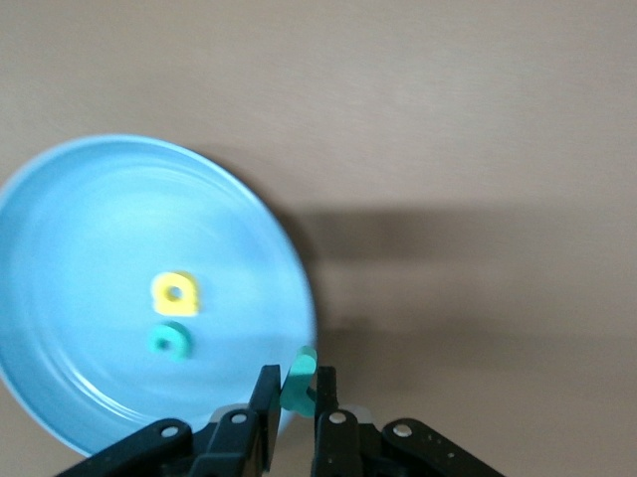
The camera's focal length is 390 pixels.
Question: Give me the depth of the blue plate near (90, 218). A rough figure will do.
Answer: Around 222 mm.

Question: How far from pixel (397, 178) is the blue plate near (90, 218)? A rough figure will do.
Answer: Around 176 mm.

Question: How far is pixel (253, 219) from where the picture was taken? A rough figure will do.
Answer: Around 201 mm.

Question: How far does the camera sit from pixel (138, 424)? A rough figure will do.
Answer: Around 239 mm.

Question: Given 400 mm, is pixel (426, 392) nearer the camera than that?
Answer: Yes.

